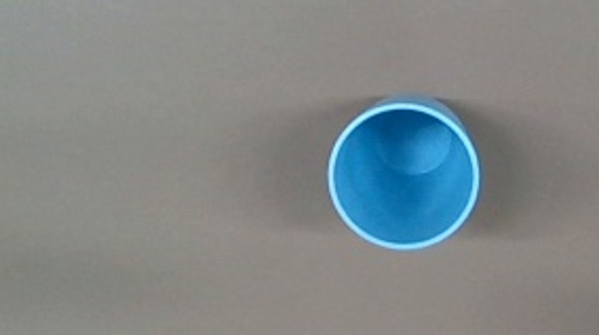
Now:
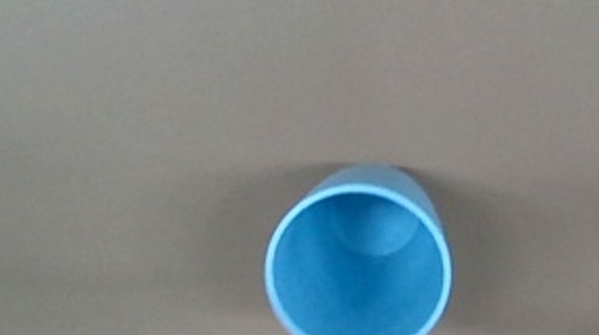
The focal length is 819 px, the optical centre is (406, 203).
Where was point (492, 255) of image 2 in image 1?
[514, 171]
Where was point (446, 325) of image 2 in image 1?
[476, 226]
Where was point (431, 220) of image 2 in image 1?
[461, 131]
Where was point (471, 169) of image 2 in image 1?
[494, 97]
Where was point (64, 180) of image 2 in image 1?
[150, 120]
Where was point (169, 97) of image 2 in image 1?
[237, 46]
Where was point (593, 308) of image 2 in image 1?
out of view
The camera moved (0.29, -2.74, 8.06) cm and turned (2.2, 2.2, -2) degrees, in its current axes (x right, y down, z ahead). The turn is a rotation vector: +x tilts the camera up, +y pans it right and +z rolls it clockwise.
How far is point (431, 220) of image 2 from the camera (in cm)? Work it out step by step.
Same point in image 1: (461, 131)
Lens distortion: small
Without the rotation = (461, 131) rotated by (-2.2, -2.2, 2) degrees = (431, 164)
Shift in y = 164 - 220 = -56 px
Pixels from centre = 164 - 203 = -39 px
Depth = (focal length * move down - pixels from centre * move ahead) / shift = (819 * (-2.74) - (-39) * 8.06) / (-56) = (-2244.06 - (-314.34)) / (-56) = -1929.72 / (-56) = 34.5 cm
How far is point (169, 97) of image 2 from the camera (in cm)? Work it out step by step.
Same point in image 1: (237, 46)
Lens distortion: small
Without the rotation = (237, 46) rotated by (-2.2, -2.2, 2) degrees = (210, 71)
Shift in x = 210 - 169 = 41 px
Pixels from centre = 210 - 406 = -196 px
Depth = (focal length * move right - pixels from centre * move ahead) / shift = (819 * 0.29 - (-196) * 8.06) / 41 = (237.51 - (-1579.76)) / 41 = 1817.27 / 41 = 44.3 cm
